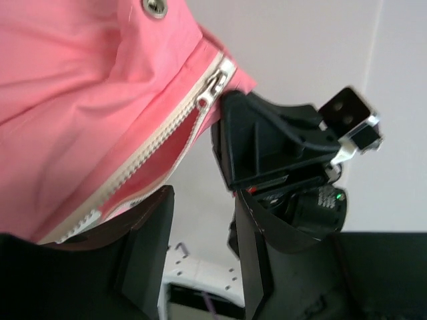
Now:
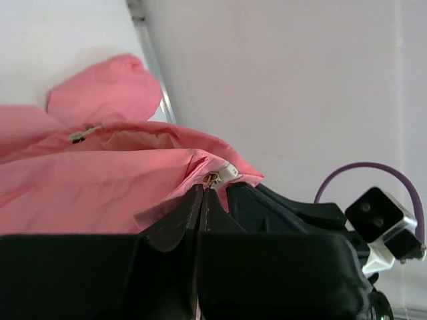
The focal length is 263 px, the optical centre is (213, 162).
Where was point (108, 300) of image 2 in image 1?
on the gripper
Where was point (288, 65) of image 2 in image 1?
[272, 25]
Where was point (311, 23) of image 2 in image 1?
out of view
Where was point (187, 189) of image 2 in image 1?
moved
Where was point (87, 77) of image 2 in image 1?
out of view
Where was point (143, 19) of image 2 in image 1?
out of view
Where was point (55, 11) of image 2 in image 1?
out of view
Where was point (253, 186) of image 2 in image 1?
moved
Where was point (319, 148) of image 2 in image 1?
hidden
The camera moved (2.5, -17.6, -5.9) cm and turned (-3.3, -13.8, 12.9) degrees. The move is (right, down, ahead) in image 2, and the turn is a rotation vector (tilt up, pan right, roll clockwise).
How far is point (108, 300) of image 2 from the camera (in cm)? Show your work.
Match in image 1: it moves with the camera, so can't triangulate
Estimated depth: about 3.1 cm
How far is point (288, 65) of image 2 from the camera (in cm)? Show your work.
Match in image 1: (272, 25)
Lens distortion: small
Corrected for the turn = (272, 25) rotated by (3.3, 13.8, -12.9) degrees = (308, -25)
Shift in y = -25 - 65 = -90 px
Pixels from centre = -25 - 162 = -187 px
Depth = (focal length * move down - pixels from centre * move ahead) / shift = (263 * (-17.6) - (-187) * (-5.9)) / (-90) = (-4628.8 - 1103.3) / (-90) = -5732.1 / (-90) = 63.7 cm
